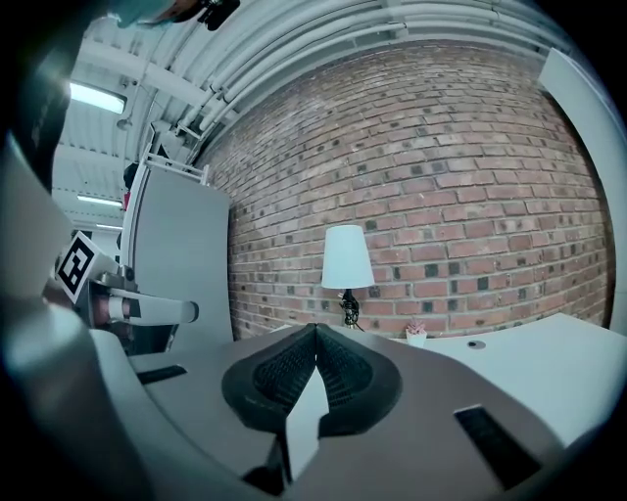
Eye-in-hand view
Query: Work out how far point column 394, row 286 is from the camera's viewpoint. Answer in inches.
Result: 18.0 in
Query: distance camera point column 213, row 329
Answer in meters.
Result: 0.675 m
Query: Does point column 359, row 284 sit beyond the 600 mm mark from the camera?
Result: no
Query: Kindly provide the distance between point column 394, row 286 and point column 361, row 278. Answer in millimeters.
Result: 169 mm
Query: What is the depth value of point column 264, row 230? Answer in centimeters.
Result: 76.3 cm
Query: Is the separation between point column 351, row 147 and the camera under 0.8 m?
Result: yes
